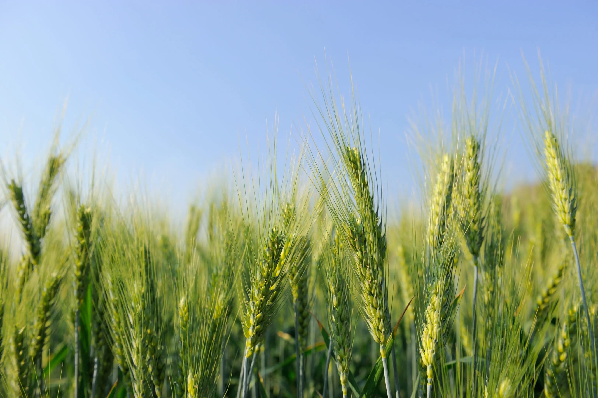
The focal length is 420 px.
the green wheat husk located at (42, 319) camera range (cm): 33.7
